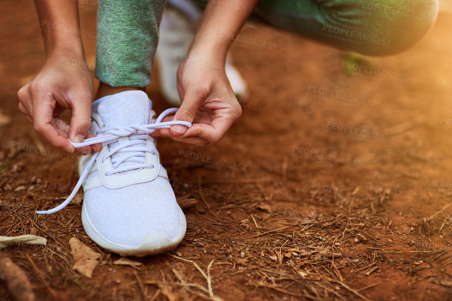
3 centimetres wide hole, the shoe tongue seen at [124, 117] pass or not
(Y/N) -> N.
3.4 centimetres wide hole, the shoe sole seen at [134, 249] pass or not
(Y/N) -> N.
